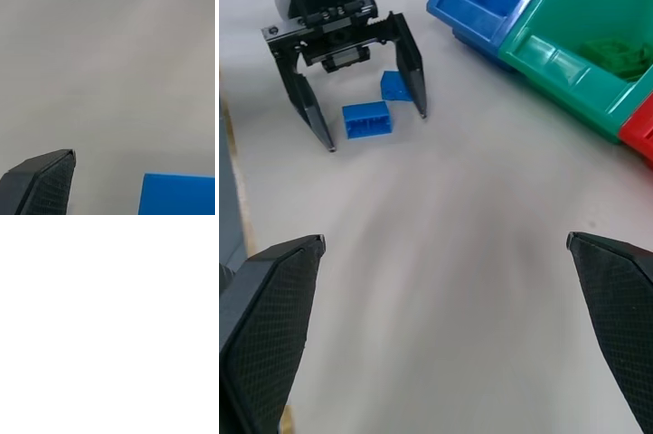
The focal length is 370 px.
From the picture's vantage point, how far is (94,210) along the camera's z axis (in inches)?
4.18

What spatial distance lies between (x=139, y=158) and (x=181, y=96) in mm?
26

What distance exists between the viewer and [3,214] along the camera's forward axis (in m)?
0.067

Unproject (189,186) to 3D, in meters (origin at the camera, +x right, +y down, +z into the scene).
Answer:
(0.020, 0.019, 0.087)

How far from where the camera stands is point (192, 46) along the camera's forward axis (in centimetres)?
13.1

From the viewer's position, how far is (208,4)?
0.140 meters

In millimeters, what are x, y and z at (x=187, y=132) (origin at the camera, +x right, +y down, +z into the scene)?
(25, 8, 112)

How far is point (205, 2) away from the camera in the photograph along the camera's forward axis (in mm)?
142

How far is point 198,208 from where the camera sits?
0.273 feet

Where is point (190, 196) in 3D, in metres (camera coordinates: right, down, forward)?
(0.020, 0.021, 0.086)

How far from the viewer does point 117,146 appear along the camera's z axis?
11.6 centimetres

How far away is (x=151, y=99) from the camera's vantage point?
123 mm

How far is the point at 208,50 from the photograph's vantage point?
0.128 meters

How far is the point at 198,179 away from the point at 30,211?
4.0 centimetres
